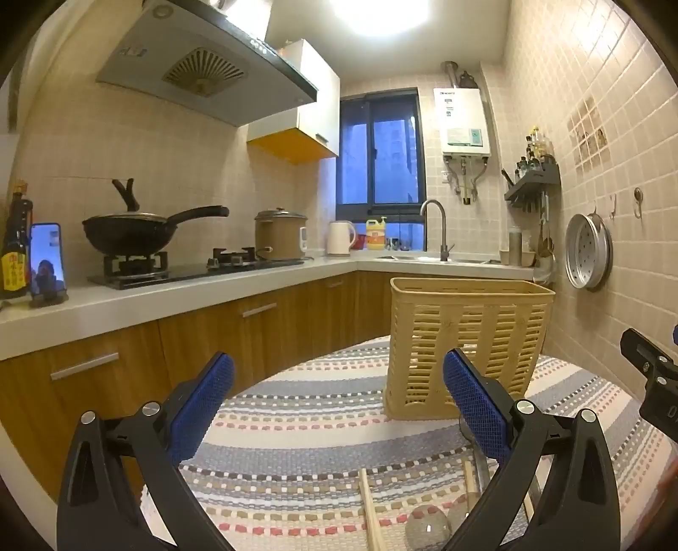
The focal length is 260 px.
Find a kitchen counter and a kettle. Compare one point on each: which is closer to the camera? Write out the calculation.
Kitchen counter: pixel (170, 297), depth ~ 41.5 cm
Kettle: pixel (340, 237), depth ~ 172.0 cm
Depths: 41.5 < 172.0
Answer: kitchen counter
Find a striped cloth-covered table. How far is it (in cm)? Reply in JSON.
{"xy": [297, 424], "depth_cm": 25.2}
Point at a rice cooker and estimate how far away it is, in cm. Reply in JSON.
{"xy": [280, 233], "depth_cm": 119.6}
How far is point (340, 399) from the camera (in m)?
0.300
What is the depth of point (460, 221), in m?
1.622
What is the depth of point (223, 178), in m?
1.190
